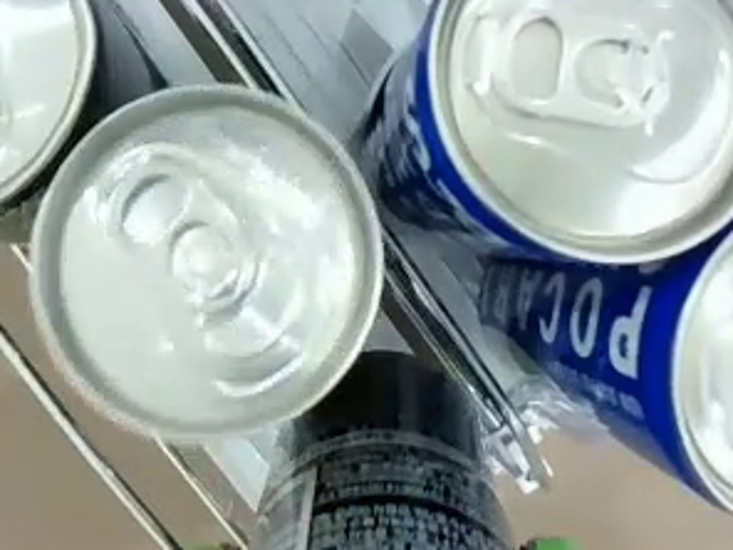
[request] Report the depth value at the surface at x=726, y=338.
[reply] About 11.9 cm
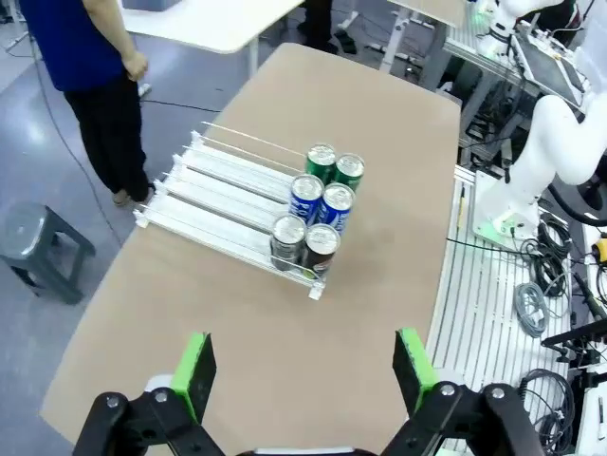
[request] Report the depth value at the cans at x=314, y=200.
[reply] About 53.3 cm
